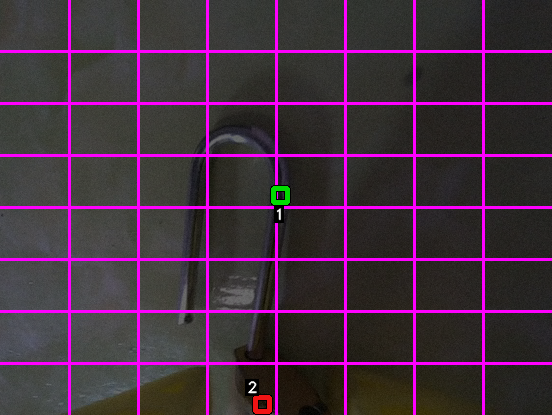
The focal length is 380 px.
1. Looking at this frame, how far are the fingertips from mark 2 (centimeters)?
1.0 cm
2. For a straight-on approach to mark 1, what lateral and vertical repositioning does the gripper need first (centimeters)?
right: 0.2 cm, up: 4.6 cm
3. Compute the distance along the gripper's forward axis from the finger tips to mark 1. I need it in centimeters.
0.8 cm
